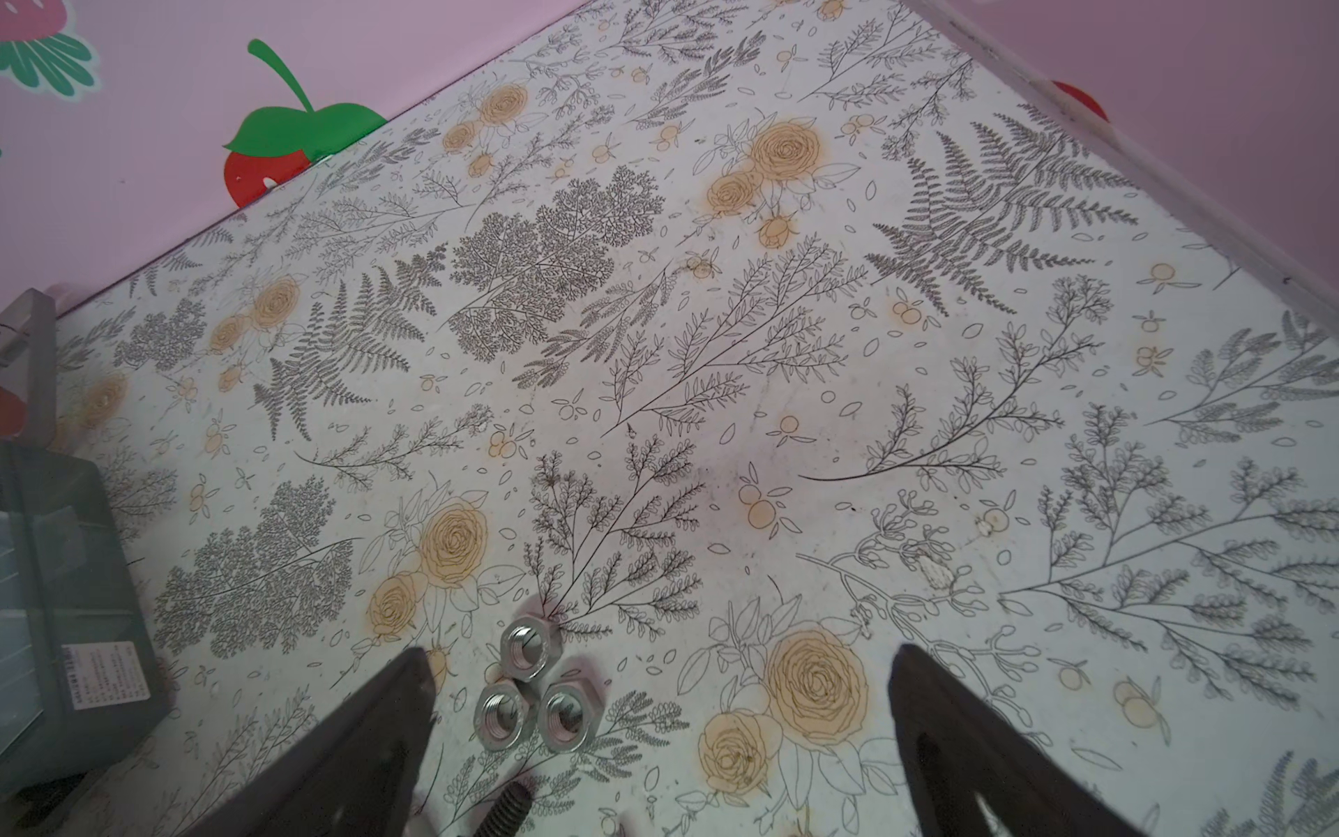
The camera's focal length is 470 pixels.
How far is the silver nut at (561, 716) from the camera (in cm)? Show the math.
Actual size ≈ 2.8 cm
Opposite edges: (538, 723), (603, 706)
Apparent size = √((603 - 538)² + (723 - 706)²) = 67 px
Depth = focal length × actual size / apparent size = 470 × 2.8 / 67 = 19.6 cm
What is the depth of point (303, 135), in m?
0.40
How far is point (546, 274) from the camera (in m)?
0.29
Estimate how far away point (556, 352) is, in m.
0.27
